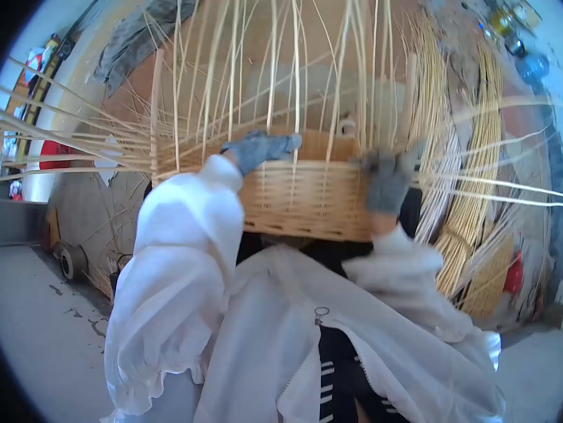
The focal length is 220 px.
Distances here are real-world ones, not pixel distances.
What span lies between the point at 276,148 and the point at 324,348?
0.277 metres

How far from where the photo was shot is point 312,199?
37.2 cm

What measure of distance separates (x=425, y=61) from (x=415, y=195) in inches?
42.23

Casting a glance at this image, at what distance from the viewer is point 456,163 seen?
76.9 centimetres

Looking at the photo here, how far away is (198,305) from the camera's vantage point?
220 millimetres

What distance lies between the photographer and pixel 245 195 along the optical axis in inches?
15.24

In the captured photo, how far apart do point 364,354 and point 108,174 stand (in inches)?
57.16

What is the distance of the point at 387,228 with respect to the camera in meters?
0.286

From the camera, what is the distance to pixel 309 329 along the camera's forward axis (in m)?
0.241

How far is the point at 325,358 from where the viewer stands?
19.6 centimetres

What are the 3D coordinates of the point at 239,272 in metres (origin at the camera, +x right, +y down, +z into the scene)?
(-0.081, 0.117, 0.399)

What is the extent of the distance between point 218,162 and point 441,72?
1343 mm

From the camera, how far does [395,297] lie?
302 millimetres

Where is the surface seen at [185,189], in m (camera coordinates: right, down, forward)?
(-0.109, -0.025, 0.225)

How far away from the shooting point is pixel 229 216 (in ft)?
0.903

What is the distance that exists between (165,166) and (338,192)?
0.359 m

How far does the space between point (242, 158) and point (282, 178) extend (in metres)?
0.097

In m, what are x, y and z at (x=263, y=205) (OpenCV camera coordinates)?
(-0.032, -0.010, 0.386)
